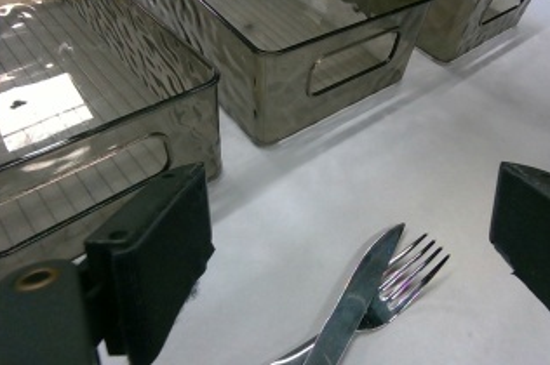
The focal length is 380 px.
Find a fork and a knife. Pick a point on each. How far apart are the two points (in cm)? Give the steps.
Fork: at (399, 289), depth ≈ 20.4 cm
Knife: at (361, 289), depth ≈ 19.6 cm
Gap in the image plane ≈ 2.2 cm
Depth gap = 20.4 - 19.6 = 0.8 cm
Distance = √(gap in the image plane² + depth gap²) = √(2.2² + 0.8²) = 2.3 cm
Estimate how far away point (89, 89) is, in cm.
26.6
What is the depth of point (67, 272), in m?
0.061
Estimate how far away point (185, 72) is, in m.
0.208
